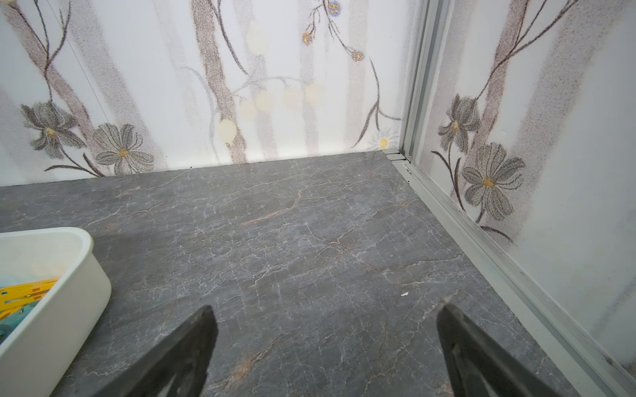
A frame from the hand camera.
(1) How far from the camera would you say the box @ column 69, row 302 is? Give it in metres. Roughly is fine.
Solution: 0.17
(2) From this vantage point, how far off is the spot at column 473, row 44? Give it in metres. Roughly is fine.
Solution: 0.35
(3) So how far away from us is the spot at column 495, row 369 in this picture? Give it in metres. Roughly is fine.
Solution: 0.07
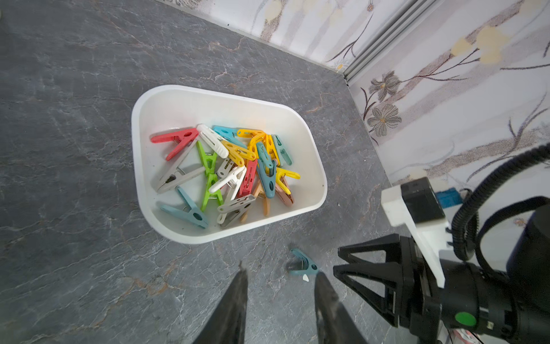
(4) How far from the camera would you say the storage box @ column 140, row 119 is? Give it in metres. Roughly is fine.
Solution: 0.18
(5) From this vantage point, how far off is the spot at column 314, row 273? Give it in metres. Roughly is fine.
Solution: 0.29
(6) So how far away from us is the spot at column 270, row 209 in this picture? Give it in metres. Roughly is fine.
Solution: 0.30
